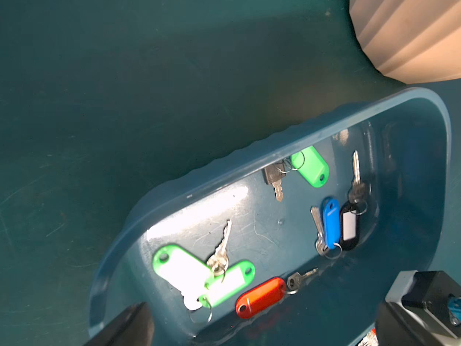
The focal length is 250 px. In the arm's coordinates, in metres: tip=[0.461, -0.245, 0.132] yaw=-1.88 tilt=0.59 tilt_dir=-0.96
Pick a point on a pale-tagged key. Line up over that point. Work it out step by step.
Pale-tagged key: at (217, 262)
Where the gripper would land: (210, 228)
Offset right in the picture: about 0.005 m
Offset up in the picture: about -0.027 m
Picture right, in the arm's axes = (cos(yaw), sin(yaw)) = (cos(-1.88), sin(-1.88)) = (-0.304, -0.953)
Picture up, in the arm's axes = (-sin(yaw), cos(yaw)) = (0.953, -0.304)
Move = offset right * picture right + offset up * picture up = 0.005 * (-0.304, -0.953) + (-0.027) * (0.953, -0.304) = (-0.027, 0.003) m
New position = tip + move = (0.461, -0.245) + (-0.027, 0.003) = (0.434, -0.242) m
Length of the move = sqrt((-0.027)^2 + 0.003^2) = 0.027 m
Lined up before moving (within 0.02 m)? 0.027 >= 0.02, so no
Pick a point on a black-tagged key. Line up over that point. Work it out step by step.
Black-tagged key: at (350, 218)
Where the gripper would land: (210, 228)
Offset right in the picture: about 0.139 m
Offset up in the picture: about -0.004 m
Picture right, in the arm's axes = (cos(yaw), sin(yaw)) = (cos(-1.88), sin(-1.88)) = (-0.304, -0.953)
Picture up, in the arm's axes = (-sin(yaw), cos(yaw)) = (0.953, -0.304)
Move = offset right * picture right + offset up * picture up = 0.139 * (-0.304, -0.953) + (-0.004) * (0.953, -0.304) = (-0.046, -0.131) m
New position = tip + move = (0.461, -0.245) + (-0.046, -0.131) = (0.415, -0.376) m
Length of the move = sqrt((-0.046)^2 + (-0.131)^2) = 0.139 m
Lined up before moving (within 0.02 m)? 0.139 >= 0.02, so no
